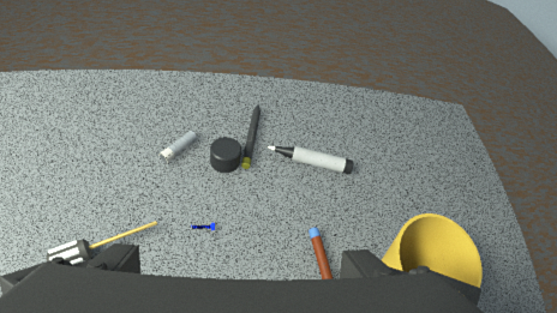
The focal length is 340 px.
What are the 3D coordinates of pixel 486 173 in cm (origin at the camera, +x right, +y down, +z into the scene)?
(32.6, 2.3, 46.4)

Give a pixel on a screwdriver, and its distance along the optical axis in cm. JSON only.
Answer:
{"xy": [83, 248], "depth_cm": 27.3}

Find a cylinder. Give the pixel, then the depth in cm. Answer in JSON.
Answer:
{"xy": [225, 155], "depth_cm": 36.7}

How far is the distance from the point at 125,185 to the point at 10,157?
0.579 ft

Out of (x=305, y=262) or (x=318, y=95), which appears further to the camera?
(x=318, y=95)

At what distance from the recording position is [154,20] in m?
2.231

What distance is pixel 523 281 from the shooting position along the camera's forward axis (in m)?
0.349

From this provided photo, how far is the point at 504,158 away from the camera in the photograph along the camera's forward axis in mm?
1886

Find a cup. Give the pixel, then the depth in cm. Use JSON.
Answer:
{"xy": [436, 248], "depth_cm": 28.5}

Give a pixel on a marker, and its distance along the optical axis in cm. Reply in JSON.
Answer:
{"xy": [316, 158], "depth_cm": 40.0}

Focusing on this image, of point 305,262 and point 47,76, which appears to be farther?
point 47,76

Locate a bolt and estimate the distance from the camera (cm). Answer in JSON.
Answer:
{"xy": [204, 227], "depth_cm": 33.0}

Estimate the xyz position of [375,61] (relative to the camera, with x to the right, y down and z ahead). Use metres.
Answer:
(0.691, -0.669, 2.290)

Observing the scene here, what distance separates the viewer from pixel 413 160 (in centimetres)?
45.1

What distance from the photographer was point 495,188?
44.6cm

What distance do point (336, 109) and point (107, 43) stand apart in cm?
204.1

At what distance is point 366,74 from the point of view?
7.062ft

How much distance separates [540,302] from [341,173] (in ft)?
1.097

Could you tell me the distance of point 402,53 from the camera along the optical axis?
2.467m

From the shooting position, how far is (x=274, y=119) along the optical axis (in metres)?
0.455

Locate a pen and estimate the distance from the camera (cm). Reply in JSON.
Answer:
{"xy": [321, 253], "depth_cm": 32.7}

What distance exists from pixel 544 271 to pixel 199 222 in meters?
1.925
